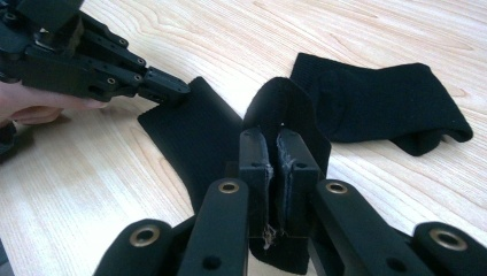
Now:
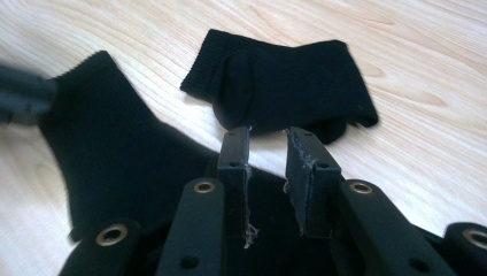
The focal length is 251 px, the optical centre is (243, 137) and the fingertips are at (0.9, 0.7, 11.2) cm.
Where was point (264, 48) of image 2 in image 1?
[350, 70]
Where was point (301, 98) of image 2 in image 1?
[391, 113]
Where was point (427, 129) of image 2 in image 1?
out of view
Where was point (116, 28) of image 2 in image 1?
[215, 51]
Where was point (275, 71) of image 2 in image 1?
[363, 89]
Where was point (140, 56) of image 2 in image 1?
[237, 74]
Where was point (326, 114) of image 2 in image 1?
[420, 127]
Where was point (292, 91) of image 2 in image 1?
[381, 106]
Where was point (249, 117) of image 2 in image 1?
[342, 128]
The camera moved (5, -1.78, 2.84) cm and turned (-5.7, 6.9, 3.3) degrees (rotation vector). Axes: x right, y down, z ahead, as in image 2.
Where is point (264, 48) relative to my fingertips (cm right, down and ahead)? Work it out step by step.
Same point in image 1: (350, 70)
Lens distortion: small
Corrected for the turn = (350, 70) rotated by (5.7, -6.9, -3.3) degrees = (314, 41)
Parallax in x = 314 − 264 = 50 px
Pixels from centre = 314 − 243 = 71 px
Depth = (focal length × move right − pixels from centre × move ahead) / parallax = (251 × 5 − 71 × 2.84) / 50 = (1255 − 201.64) / 50 = 1053.36 / 50 = 21.1 cm
Right of the camera = (x − centre x) × depth / focal length = (264 − 243) × 21.1 / 251 = 1.8 cm
Down from the camera = (y − centre y) × depth / focal length = (48 − 137) × 21.1 / 251 = -7.5 cm
Offset = (right, down, depth) − fingertips = (1.8, -7.5, 21.1) − (0.9, 0.7, 11.2) = (0.9, -8.2, 9.9) cm
Between the fingers? no
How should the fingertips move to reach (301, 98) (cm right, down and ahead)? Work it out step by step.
Same point in image 1: (391, 113)
Lens distortion: small
Corrected for the turn = (391, 113) rotated by (5.7, -6.9, -3.3) degrees = (352, 82)
Parallax in x = 352 − 301 = 51 px
Pixels from centre = 352 − 243 = 109 px
Depth = (focal length × move right − pixels from centre × move ahead) / parallax = (251 × 5 − 109 × 2.84) / 51 = (1255 − 309.56) / 51 = 945.44 / 51 = 18.5 cm
Right of the camera = (x − centre x) × depth / focal length = (301 − 243) × 18.5 / 251 = 4.3 cm
Down from the camera = (y − centre y) × depth / focal length = (98 − 137) × 18.5 / 251 = -2.9 cm
Offset = (right, down, depth) − fingertips = (4.3, -2.9, 18.5) − (0.9, 0.7, 11.2) = (3.4, -3.6, 7.3) cm
Between the fingers? no
